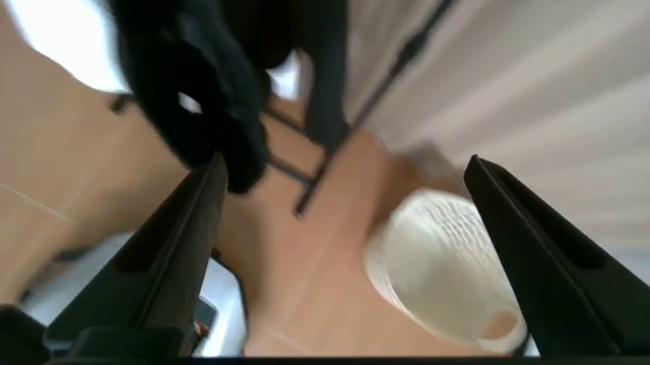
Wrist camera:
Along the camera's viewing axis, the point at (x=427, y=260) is 126.5 cm out.
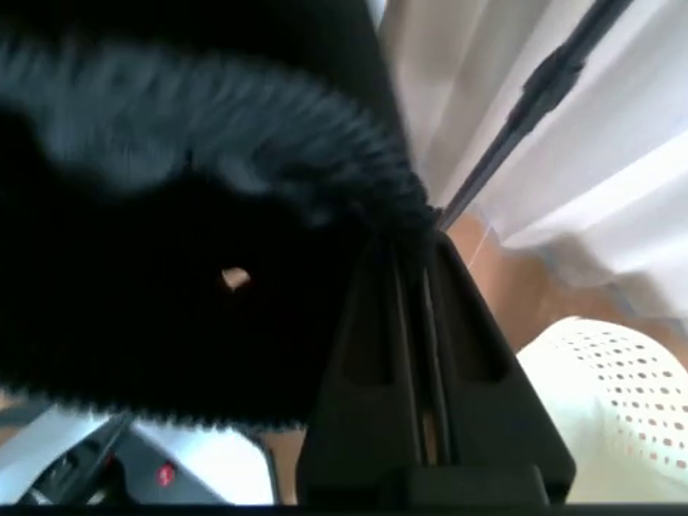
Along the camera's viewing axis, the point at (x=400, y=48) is 71.1 cm out.
